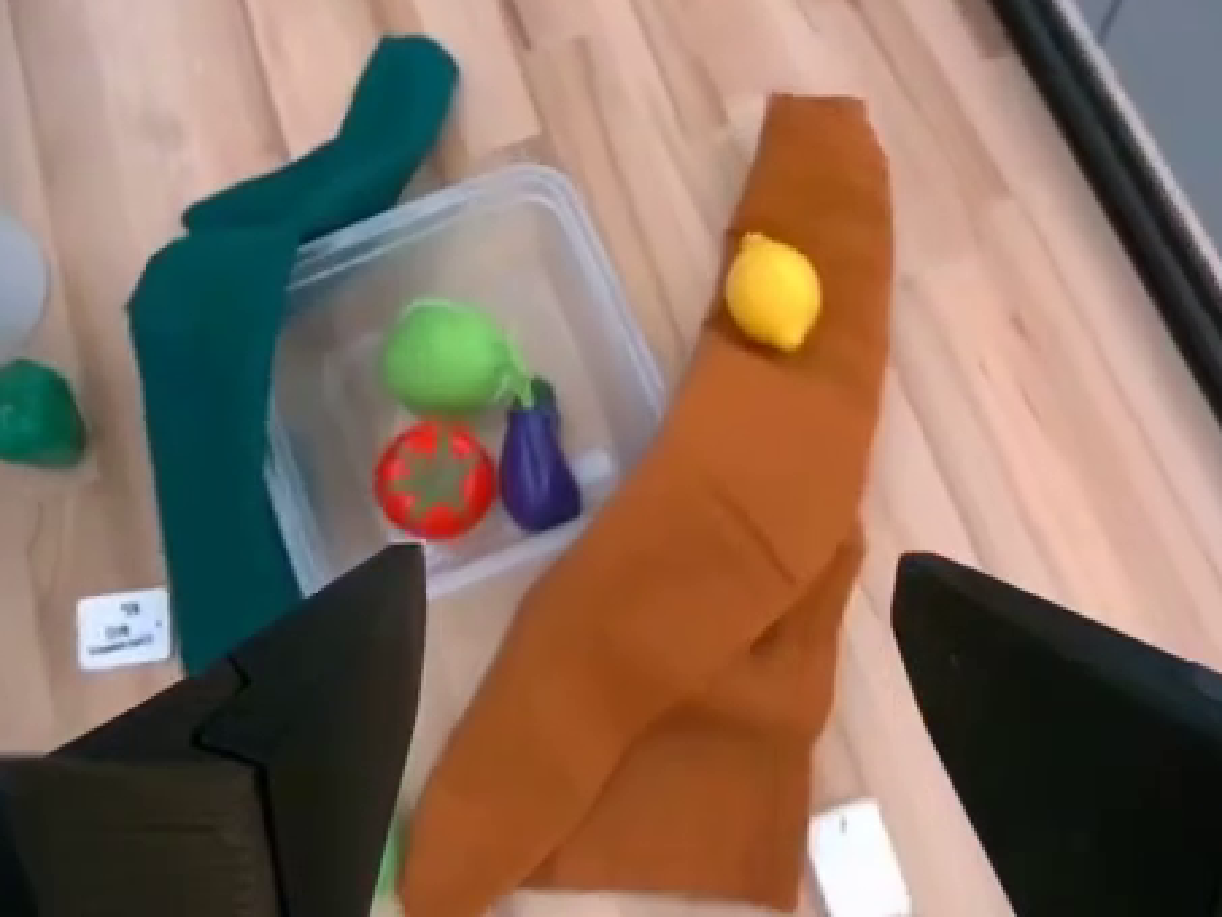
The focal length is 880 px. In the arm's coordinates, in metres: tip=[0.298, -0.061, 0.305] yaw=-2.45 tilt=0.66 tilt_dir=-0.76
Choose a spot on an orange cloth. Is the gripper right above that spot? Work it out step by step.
Orange cloth: pixel (621, 772)
Where the gripper would land: (654, 672)
Gap right in the image ≈ -0.015 m
Gap up in the image ≈ -0.042 m
Image right, in the arm's axes = (cos(yaw), sin(yaw)) = (cos(-2.45), sin(-2.45)) = (-0.770, -0.638)
Image up, in the arm's axes = (-sin(yaw), cos(yaw)) = (0.638, -0.770)
Move = gap right * image right + gap up * image up = -0.015 * (-0.770, -0.638) + (-0.042) * (0.638, -0.770) = (-0.015, 0.042) m
Target = tip + move = (0.298, -0.061) + (-0.015, 0.042) = (0.283, -0.019) m
Distance to move = sqrt((-0.015)^2 + 0.042^2) = 0.045 m
Lined up (within 0.02 m)? 0.045 >= 0.02, so no
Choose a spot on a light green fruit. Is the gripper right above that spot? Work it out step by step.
Light green fruit: pixel (454, 373)
Where the gripper would land: (654, 672)
Gap right in the image ≈ -0.088 m
Gap up in the image ≈ 0.132 m
Image right, in the arm's axes = (cos(yaw), sin(yaw)) = (cos(-2.45), sin(-2.45)) = (-0.770, -0.638)
Image up, in the arm's axes = (-sin(yaw), cos(yaw)) = (0.638, -0.770)
Move = gap right * image right + gap up * image up = -0.088 * (-0.770, -0.638) + 0.132 * (0.638, -0.770) = (0.152, -0.045) m
Target = tip + move = (0.298, -0.061) + (0.152, -0.045) = (0.450, -0.106) m
Distance to move = sqrt(0.152^2 + (-0.045)^2) = 0.159 m
Lined up (within 0.02 m)? 0.159 >= 0.02, so no
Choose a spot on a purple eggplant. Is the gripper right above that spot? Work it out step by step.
Purple eggplant: pixel (538, 484)
Where the gripper would land: (654, 672)
Gap right in the image ≈ -0.051 m
Gap up in the image ≈ 0.083 m
Image right, in the arm's axes = (cos(yaw), sin(yaw)) = (cos(-2.45), sin(-2.45)) = (-0.770, -0.638)
Image up, in the arm's axes = (-sin(yaw), cos(yaw)) = (0.638, -0.770)
Move = gap right * image right + gap up * image up = -0.051 * (-0.770, -0.638) + 0.083 * (0.638, -0.770) = (0.092, -0.031) m
Target = tip + move = (0.298, -0.061) + (0.092, -0.031) = (0.390, -0.092) m
Distance to move = sqrt(0.092^2 + (-0.031)^2) = 0.097 m
Lined up (within 0.02 m)? 0.097 >= 0.02, so no
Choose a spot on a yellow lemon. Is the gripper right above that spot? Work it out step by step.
Yellow lemon: pixel (772, 292)
Where the gripper would land: (654, 672)
Gap right in the image ≈ 0.058 m
Gap up in the image ≈ 0.171 m
Image right, in the arm's axes = (cos(yaw), sin(yaw)) = (cos(-2.45), sin(-2.45)) = (-0.770, -0.638)
Image up, in the arm's axes = (-sin(yaw), cos(yaw)) = (0.638, -0.770)
Move = gap right * image right + gap up * image up = 0.058 * (-0.770, -0.638) + 0.171 * (0.638, -0.770) = (0.064, -0.169) m
Target = tip + move = (0.298, -0.061) + (0.064, -0.169) = (0.362, -0.230) m
Distance to move = sqrt(0.064^2 + (-0.169)^2) = 0.181 m
Lined up (within 0.02 m)? 0.181 >= 0.02, so no
